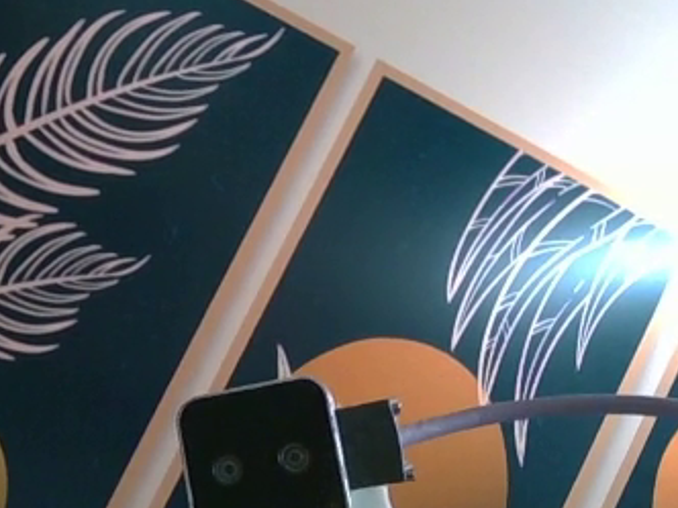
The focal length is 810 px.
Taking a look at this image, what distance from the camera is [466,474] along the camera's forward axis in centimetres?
69.2

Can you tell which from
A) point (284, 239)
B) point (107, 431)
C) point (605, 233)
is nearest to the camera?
point (107, 431)

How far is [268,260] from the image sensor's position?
26.54 inches

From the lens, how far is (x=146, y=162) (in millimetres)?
661

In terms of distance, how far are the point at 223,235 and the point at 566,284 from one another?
299 millimetres

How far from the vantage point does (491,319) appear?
71.0cm

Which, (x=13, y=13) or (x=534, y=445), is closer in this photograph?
(x=13, y=13)

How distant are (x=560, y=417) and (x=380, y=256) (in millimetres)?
209

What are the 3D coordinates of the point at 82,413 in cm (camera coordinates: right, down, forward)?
(-20.8, 12.9, 62.9)

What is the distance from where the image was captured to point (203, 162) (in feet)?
2.20

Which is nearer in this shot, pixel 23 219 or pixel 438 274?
pixel 23 219

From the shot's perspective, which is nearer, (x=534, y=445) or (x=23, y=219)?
(x=23, y=219)

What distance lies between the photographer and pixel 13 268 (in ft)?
2.06

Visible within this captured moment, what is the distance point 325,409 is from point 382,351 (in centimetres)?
47.2

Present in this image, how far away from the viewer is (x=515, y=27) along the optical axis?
74.1cm

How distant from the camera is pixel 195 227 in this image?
0.66 meters

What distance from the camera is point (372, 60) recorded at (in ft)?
2.33

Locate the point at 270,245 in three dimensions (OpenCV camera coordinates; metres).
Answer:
(-0.058, -0.006, 0.676)

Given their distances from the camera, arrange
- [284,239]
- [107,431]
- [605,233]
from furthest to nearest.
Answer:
[605,233] → [284,239] → [107,431]

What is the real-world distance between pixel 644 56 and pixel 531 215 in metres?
0.18

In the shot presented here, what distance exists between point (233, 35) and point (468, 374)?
0.35 meters

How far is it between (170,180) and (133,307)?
10.9 centimetres

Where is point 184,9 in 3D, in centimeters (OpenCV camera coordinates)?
(-13.0, -20.3, 68.0)
